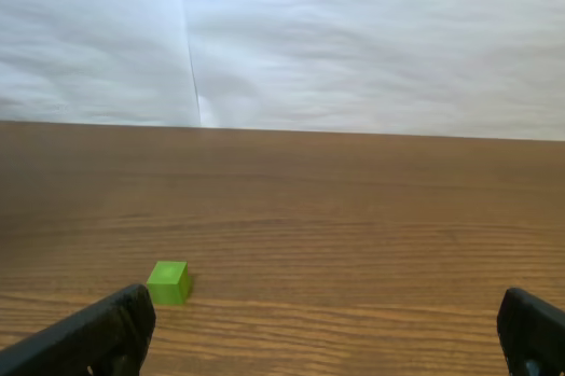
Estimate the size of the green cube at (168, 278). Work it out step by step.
Physical size ≈ 3.6 cm
Edge pixels: (168, 262), (168, 304)
Apparent size = 304 - 262 = 42 px
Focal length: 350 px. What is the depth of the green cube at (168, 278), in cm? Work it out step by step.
Distance from the camera = focal length * physical size / apparent size = 350 * 3.6 / 42 = 30.0 cm
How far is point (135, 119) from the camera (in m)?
0.632
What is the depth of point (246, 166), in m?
0.520
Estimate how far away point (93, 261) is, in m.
0.348
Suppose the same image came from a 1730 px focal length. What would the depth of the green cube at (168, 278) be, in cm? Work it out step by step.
Distance from the camera = focal length * physical size / apparent size = 1730 * 3.6 / 42 = 148.3 cm
